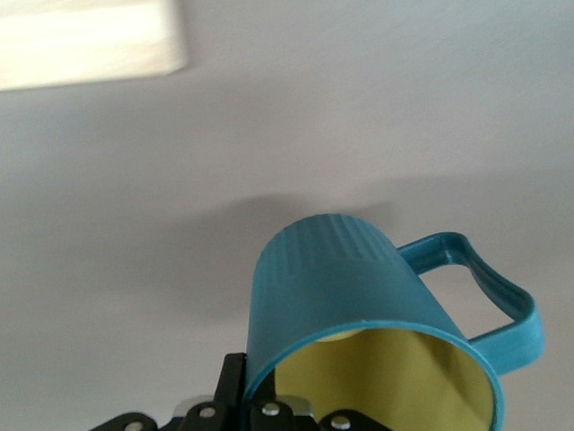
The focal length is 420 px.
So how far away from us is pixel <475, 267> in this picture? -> Roughly 8.0 in.
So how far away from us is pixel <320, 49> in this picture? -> Roughly 9.5 in.
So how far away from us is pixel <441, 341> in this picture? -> Roughly 7.2 in.
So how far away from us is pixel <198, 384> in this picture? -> Roughly 13.0 in.
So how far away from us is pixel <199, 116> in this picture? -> Roughly 10.1 in.
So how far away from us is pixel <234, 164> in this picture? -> Roughly 10.5 in.
